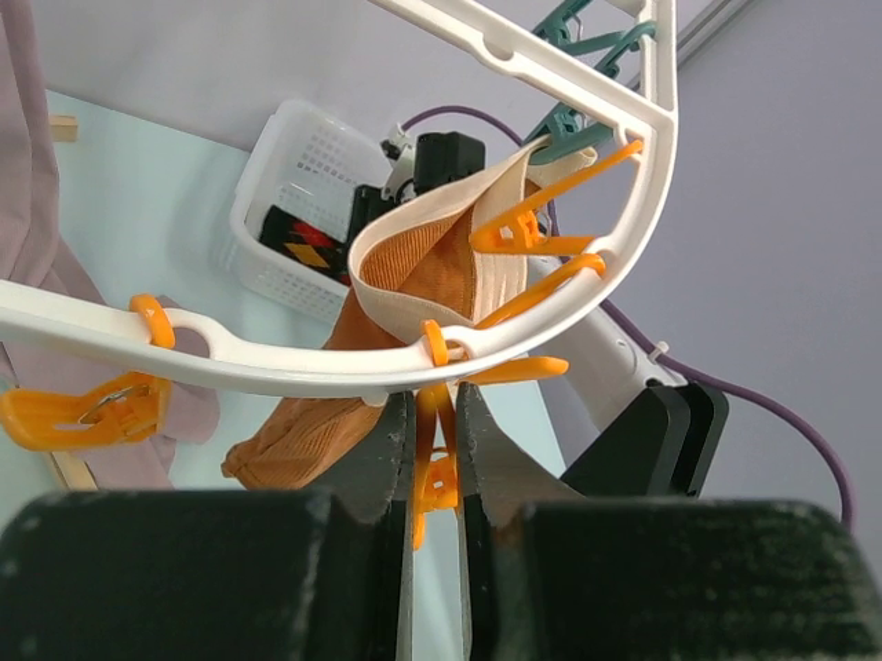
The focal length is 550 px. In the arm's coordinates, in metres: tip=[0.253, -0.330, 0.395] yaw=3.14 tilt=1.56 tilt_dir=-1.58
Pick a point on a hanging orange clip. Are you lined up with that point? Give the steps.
Hanging orange clip: pixel (438, 475)
Going straight down, the gripper lands at: (437, 403)
Offset right in the image ≈ 0.007 m
Offset up in the image ≈ -0.016 m
Image right, in the arm's axes = (cos(yaw), sin(yaw)) = (cos(3.14), sin(3.14)) = (-1.000, 0.002)
Image up, in the arm's axes = (-sin(yaw), cos(yaw)) = (-0.002, -1.000)
Move = offset right × image right + offset up × image up = 0.007 × (-1.000, 0.002) + (-0.016) × (-0.002, -1.000) = (-0.007, 0.016) m
Target = tip + move = (0.253, -0.330) + (-0.007, 0.016) = (0.246, -0.314) m
Distance to move = √((-0.007)² + 0.016²) = 0.017 m
Lined up (within 0.02 m)? 0.017 < 0.02, so yes
